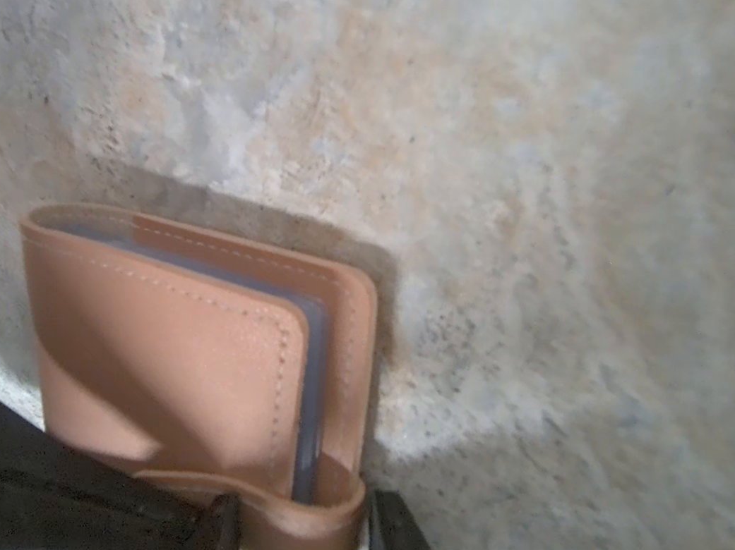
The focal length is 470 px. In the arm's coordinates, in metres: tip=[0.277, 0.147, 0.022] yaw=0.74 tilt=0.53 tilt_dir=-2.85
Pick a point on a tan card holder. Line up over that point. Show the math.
Tan card holder: pixel (170, 352)
Spot straight below the gripper: (316, 498)
Offset right in the picture ≈ -0.037 m
Offset up in the picture ≈ 0.023 m
Picture right, in the arm's axes = (cos(yaw), sin(yaw)) = (cos(0.74), sin(0.74)) = (0.738, 0.674)
Picture up, in the arm's axes = (-sin(yaw), cos(yaw)) = (-0.674, 0.738)
Move = offset right · picture right + offset up · picture up = -0.037 · (0.738, 0.674) + 0.023 · (-0.674, 0.738) = (-0.043, -0.008) m
Target = tip + move = (0.277, 0.147) + (-0.043, -0.008) = (0.234, 0.139) m
Distance to move = √((-0.043)² + (-0.008)²) = 0.044 m
Already lined up (within 0.02 m)? 0.044 ≥ 0.02, so no
